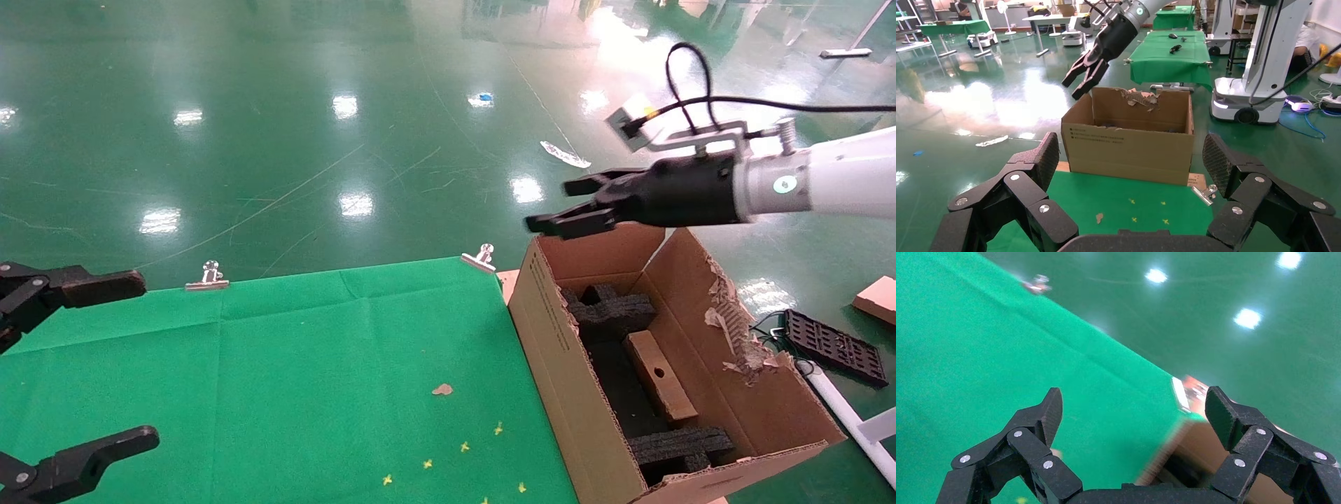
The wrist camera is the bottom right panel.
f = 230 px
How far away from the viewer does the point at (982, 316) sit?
Roughly 580mm.
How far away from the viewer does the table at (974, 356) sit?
Roughly 537mm.
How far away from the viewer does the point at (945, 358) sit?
Roughly 539mm.
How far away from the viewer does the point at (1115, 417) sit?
Roughly 459mm.
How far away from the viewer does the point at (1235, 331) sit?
Roughly 512mm.
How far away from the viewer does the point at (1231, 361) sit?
Roughly 484mm.
